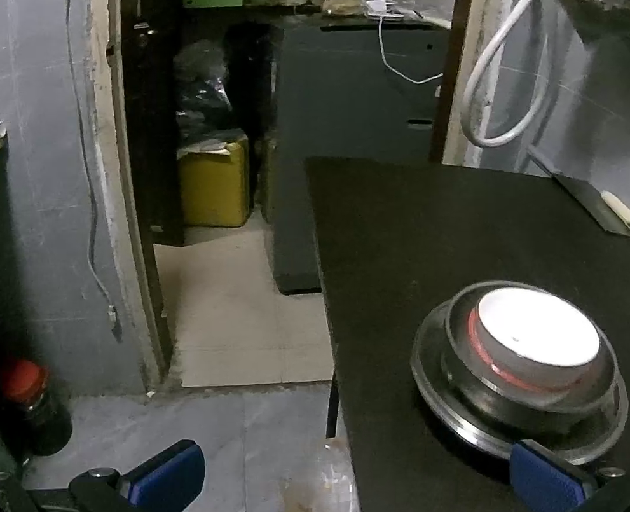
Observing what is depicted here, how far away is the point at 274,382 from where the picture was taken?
1.293 m

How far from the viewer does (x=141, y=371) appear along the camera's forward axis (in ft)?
3.935

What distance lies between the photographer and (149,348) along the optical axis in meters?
1.169

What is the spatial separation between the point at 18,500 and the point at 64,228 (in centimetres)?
100.7

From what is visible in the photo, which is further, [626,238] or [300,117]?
[300,117]

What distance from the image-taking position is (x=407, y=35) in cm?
118.8

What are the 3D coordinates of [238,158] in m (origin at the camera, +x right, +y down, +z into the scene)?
(-0.295, -0.380, 1.799)

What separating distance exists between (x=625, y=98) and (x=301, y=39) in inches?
32.43

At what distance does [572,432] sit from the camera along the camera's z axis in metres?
0.256

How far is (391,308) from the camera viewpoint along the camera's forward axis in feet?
1.326

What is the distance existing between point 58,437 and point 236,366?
0.553 meters

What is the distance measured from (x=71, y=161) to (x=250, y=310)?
2.710ft

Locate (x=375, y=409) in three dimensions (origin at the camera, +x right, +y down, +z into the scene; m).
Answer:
(0.040, 0.103, 0.309)

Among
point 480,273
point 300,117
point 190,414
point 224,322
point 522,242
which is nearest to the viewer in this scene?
point 480,273

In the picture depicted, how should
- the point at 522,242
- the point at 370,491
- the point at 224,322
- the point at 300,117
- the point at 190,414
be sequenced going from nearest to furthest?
the point at 370,491 < the point at 522,242 < the point at 190,414 < the point at 300,117 < the point at 224,322

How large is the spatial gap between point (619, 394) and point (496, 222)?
1.011 ft

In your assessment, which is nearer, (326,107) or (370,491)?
(370,491)

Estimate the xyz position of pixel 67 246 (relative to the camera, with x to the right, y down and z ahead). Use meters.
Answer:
(-0.553, -0.039, 0.966)

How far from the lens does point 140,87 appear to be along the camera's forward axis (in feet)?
5.046

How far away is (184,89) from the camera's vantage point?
67.25 inches

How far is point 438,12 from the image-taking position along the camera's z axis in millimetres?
1295

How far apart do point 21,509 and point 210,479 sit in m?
1.088
